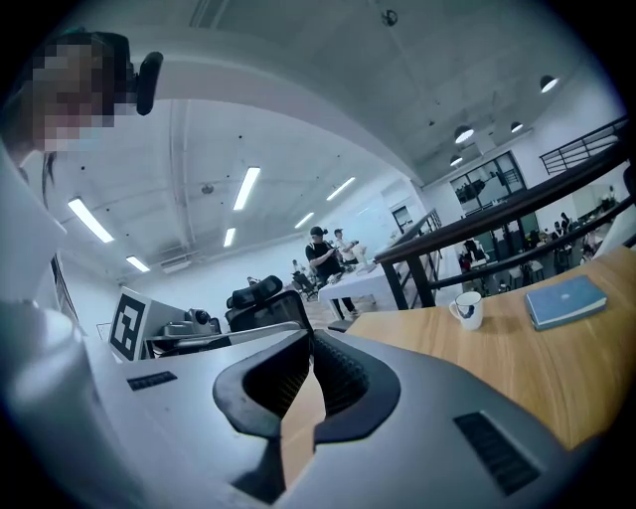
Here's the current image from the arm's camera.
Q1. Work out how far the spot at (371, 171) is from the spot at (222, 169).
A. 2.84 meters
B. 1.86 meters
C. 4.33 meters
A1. C.

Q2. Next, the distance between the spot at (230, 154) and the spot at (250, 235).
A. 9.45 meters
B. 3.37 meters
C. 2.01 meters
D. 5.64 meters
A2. B.

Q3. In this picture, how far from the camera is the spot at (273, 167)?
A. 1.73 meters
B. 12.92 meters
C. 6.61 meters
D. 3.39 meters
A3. D.

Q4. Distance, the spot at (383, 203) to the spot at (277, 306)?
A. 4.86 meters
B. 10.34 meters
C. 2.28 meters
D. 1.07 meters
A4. A.

